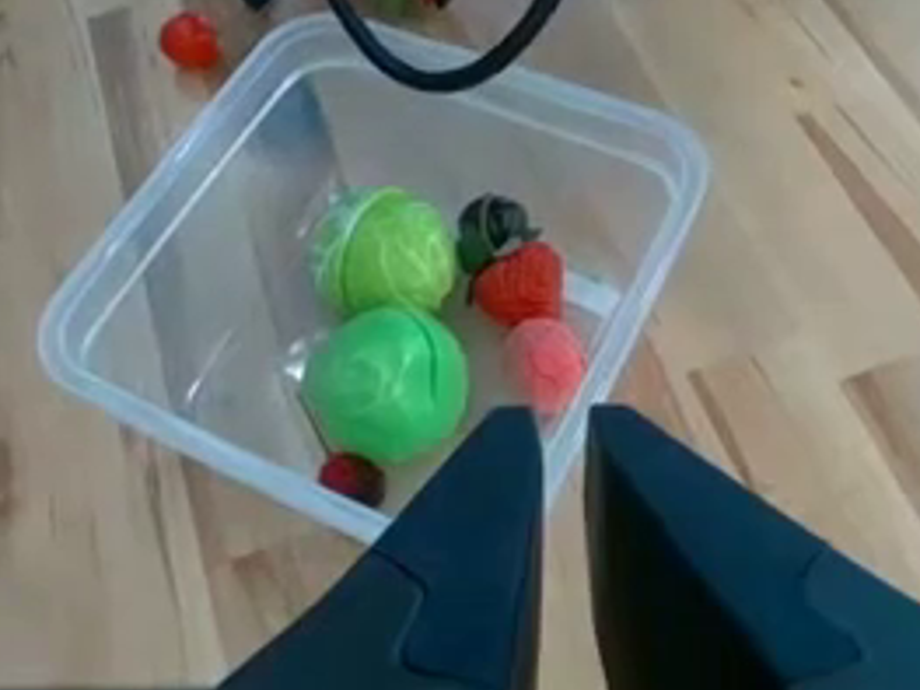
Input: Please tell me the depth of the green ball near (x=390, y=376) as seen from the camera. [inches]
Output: 14.1 inches
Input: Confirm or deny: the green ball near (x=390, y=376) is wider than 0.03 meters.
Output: yep
